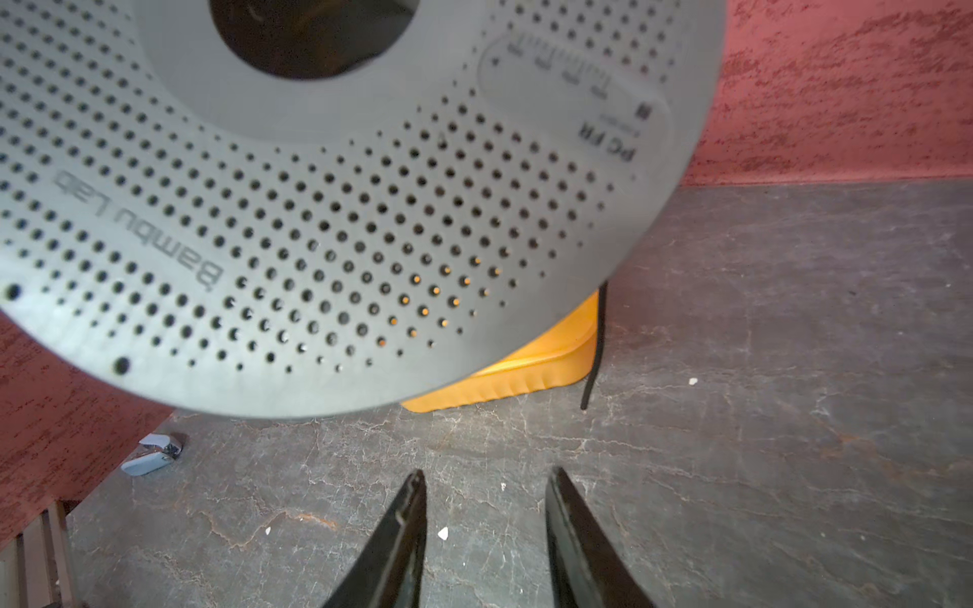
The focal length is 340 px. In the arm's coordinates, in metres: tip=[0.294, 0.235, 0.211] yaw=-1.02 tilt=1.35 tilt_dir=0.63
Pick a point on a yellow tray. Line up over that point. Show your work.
Yellow tray: at (552, 362)
Going straight down, the gripper lands at: (476, 490)
Gap right in the picture ≈ 0.015 m
Gap up in the picture ≈ 0.145 m
Picture right, in the arm's axes = (cos(yaw), sin(yaw)) = (cos(-1.02), sin(-1.02)) = (0.523, -0.852)
Picture up, in the arm's axes = (-sin(yaw), cos(yaw)) = (0.852, 0.523)
Move = gap right · picture right + gap up · picture up = 0.015 · (0.523, -0.852) + 0.145 · (0.852, 0.523) = (0.131, 0.063) m
New position = tip + move = (0.294, 0.235) + (0.131, 0.063) = (0.425, 0.298) m
Length of the move = √(0.131² + 0.063²) = 0.145 m
Lined up to begin with (within 0.02 m)? 0.145 ≥ 0.02, so no
